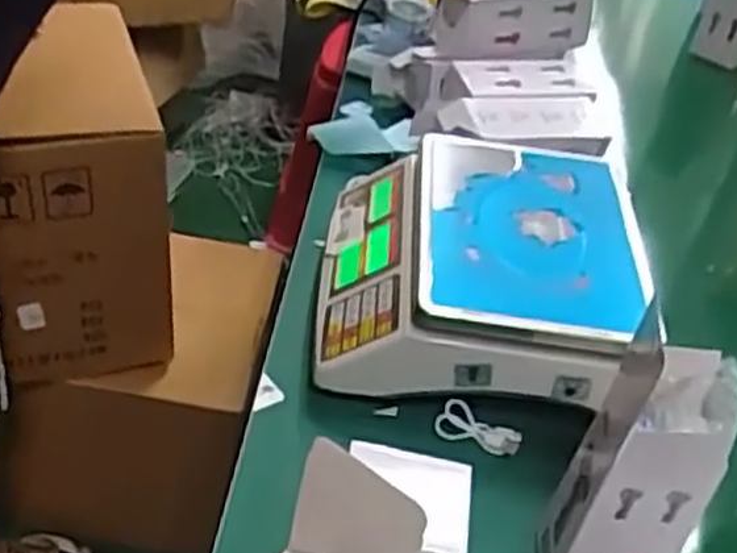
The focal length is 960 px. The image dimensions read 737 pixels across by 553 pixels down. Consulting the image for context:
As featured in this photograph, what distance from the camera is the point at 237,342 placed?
136.0cm

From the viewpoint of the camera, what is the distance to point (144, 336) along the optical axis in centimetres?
126.2

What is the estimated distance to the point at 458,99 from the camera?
1.07 m

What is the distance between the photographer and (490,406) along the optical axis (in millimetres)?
834

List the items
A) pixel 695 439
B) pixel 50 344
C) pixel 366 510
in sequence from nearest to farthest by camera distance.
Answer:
pixel 366 510
pixel 695 439
pixel 50 344

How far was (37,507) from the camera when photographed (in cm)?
137.2

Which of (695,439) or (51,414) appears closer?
(695,439)

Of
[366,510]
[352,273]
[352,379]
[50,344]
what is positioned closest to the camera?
[366,510]

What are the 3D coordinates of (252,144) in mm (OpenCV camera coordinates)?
(-306, -338, 2470)

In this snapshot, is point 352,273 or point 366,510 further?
point 352,273

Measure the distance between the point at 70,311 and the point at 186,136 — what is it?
4.416ft

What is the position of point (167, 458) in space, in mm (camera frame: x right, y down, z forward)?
(-292, 264, 1350)

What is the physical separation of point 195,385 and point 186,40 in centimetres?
109.2

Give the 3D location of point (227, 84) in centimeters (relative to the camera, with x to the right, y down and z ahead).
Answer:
(-38.0, -50.4, 254.3)

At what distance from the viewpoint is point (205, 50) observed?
244.1 centimetres

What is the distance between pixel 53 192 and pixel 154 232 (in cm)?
13.0

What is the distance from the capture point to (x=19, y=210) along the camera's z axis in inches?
43.30

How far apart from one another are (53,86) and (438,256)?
0.89 m

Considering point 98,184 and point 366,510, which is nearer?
point 366,510

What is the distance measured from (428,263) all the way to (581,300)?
12.7 centimetres

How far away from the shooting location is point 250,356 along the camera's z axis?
52.83 inches

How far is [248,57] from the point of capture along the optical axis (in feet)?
8.42

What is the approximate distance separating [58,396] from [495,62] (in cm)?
72.1
